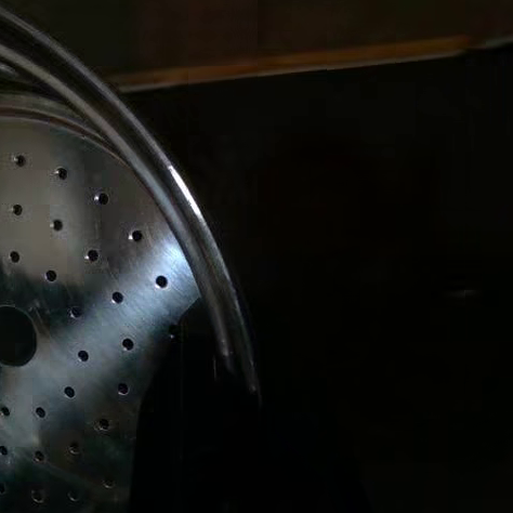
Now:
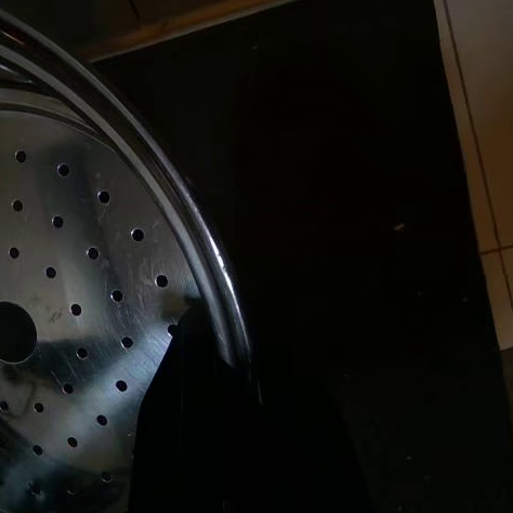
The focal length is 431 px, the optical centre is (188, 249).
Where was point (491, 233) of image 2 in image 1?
out of view
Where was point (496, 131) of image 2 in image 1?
out of view
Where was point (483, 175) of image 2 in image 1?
out of view
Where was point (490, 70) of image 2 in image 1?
out of view
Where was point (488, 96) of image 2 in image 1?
out of view
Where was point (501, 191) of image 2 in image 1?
out of view
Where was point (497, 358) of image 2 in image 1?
out of view
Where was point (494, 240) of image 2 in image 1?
out of view
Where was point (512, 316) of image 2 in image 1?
out of view
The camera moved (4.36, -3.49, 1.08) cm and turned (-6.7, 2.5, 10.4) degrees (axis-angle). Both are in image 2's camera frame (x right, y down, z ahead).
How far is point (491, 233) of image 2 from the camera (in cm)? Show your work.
Match in image 1: out of view, so can't triangulate
Depth ≈ 52.9 cm
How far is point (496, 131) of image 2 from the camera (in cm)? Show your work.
Match in image 1: out of view, so can't triangulate
Depth ≈ 52.6 cm
